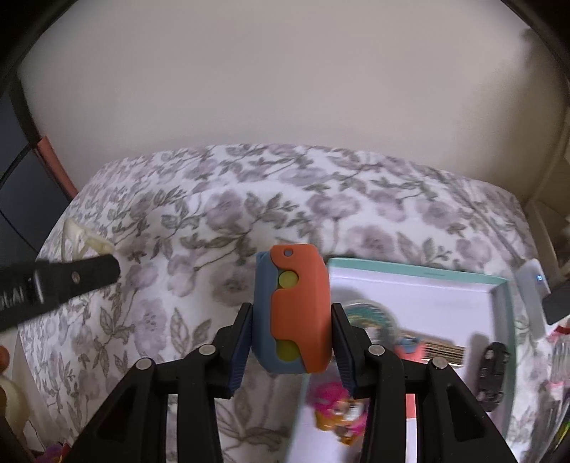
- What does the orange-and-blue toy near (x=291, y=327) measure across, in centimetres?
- 3.9 cm
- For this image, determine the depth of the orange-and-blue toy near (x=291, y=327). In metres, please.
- 0.102 m
